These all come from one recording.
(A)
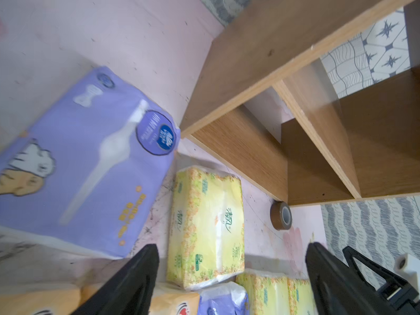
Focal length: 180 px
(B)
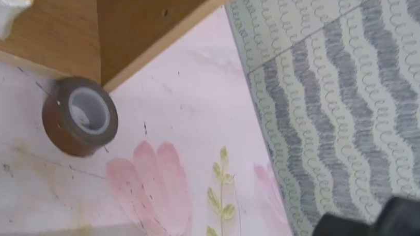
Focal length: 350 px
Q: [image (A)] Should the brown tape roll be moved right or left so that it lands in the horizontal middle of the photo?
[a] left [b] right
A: a
